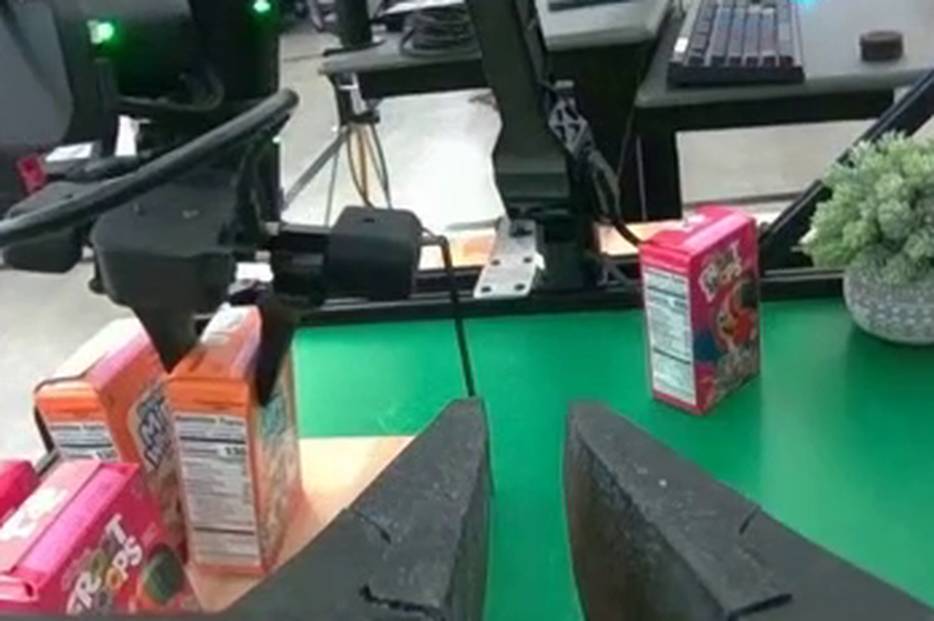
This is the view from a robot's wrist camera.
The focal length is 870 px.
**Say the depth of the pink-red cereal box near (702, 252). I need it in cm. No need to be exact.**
55 cm

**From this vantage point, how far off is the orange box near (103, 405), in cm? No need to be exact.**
43 cm

